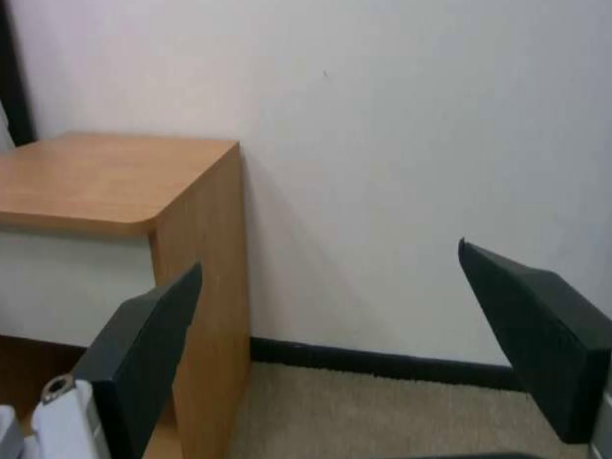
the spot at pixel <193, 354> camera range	19 in
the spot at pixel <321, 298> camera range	29 in
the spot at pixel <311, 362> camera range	31 in
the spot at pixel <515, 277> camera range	4 in
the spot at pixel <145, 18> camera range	24 in
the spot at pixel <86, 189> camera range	17 in
